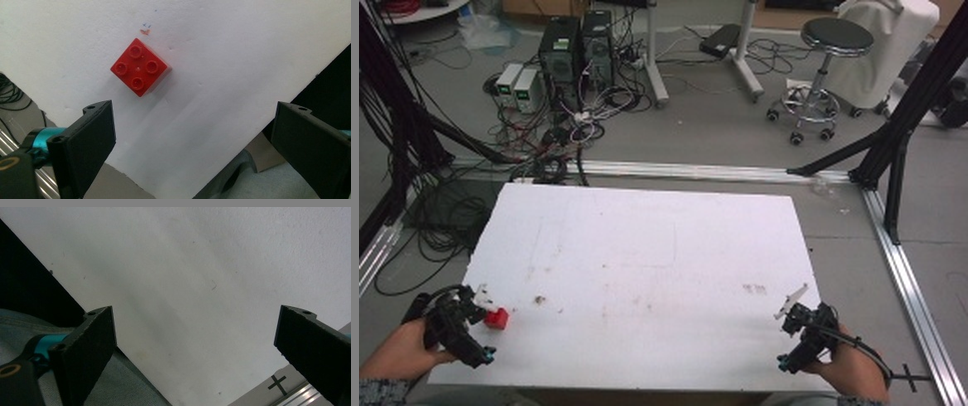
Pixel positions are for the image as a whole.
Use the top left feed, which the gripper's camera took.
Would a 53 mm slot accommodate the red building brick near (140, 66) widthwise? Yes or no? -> yes
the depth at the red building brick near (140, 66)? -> 128 mm
